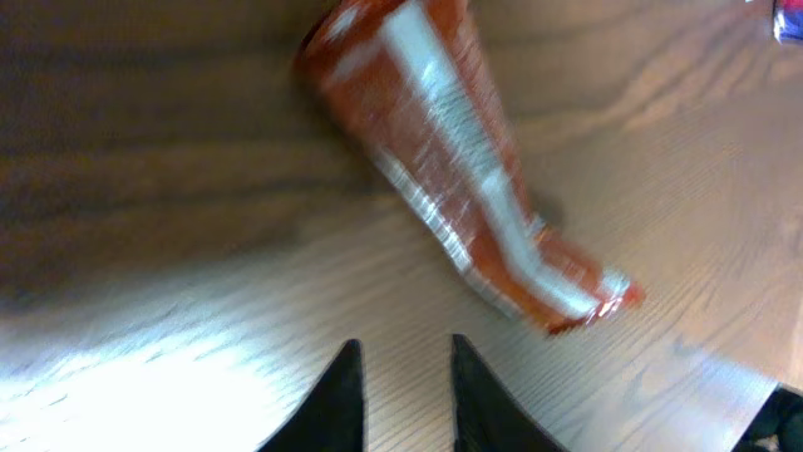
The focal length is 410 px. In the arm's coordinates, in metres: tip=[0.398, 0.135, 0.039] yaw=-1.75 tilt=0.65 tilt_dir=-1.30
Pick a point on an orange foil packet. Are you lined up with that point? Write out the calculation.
Orange foil packet: at (428, 102)
Where the gripper would land if lowered straight down: (315, 310)
Error right in the image ~ 0.038 m
Error up in the image ~ 0.068 m
Image right, in the arm's axes = (cos(yaw), sin(yaw)) = (cos(-1.75), sin(-1.75)) = (-0.178, -0.984)
Image up, in the arm's axes = (-sin(yaw), cos(yaw)) = (0.984, -0.178)
Move = error right * image right + error up * image up = 0.038 * (-0.178, -0.984) + 0.068 * (0.984, -0.178) = (0.060, -0.049) m
Goal = tip + move = (0.398, 0.135) + (0.060, -0.049) = (0.458, 0.086) m
Distance to move = sqrt(0.060**2 + (-0.049)**2) = 0.077 m
Lined up (within 0.02 m)? 0.077 >= 0.02, so no
